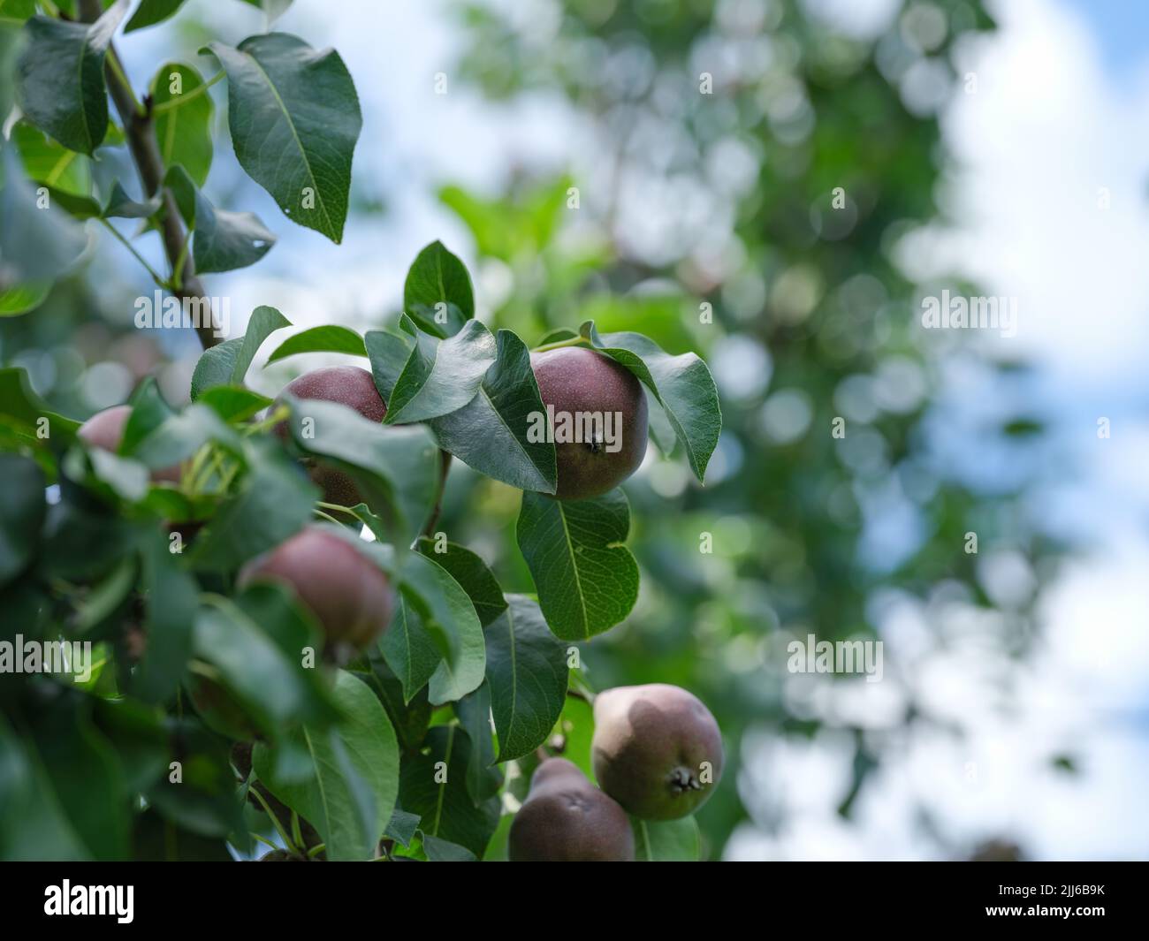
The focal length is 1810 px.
The green leaf at column 294, row 125 — real length in centimetres? Answer: 8.6
How broad is the green leaf at column 294, row 125 in centimetres? Answer: 5.1
the pear at column 655, row 749, width
[centimetres] Answer: 5.5
In this picture, how far from the camera is the green leaf at column 294, row 125 in centimetres? Answer: 71.8
